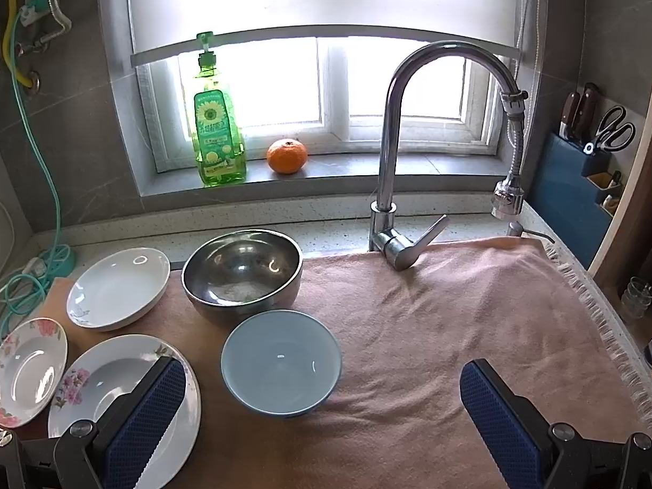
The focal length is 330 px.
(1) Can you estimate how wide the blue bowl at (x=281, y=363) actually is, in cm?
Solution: 11.2 centimetres or so.
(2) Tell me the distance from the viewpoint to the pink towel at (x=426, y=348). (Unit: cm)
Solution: Approximately 36.3 centimetres.
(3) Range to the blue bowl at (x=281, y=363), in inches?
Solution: Depth: 12.4 inches.
